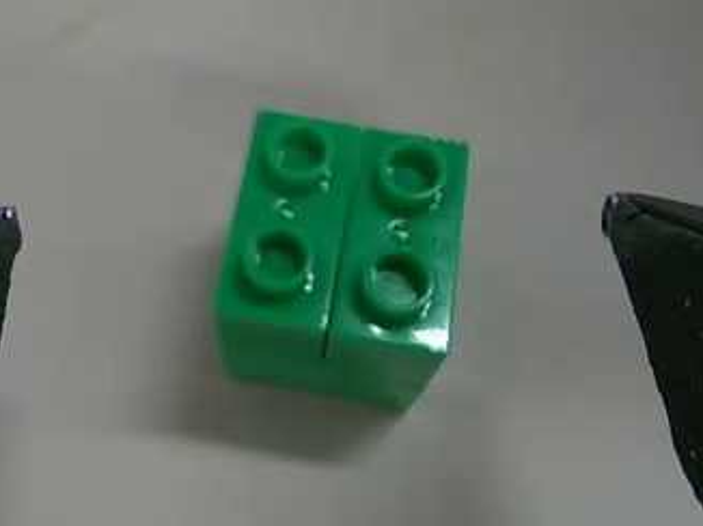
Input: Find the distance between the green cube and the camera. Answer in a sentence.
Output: In this image, the depth of the green cube is roughly 5 inches.
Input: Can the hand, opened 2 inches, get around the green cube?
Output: yes
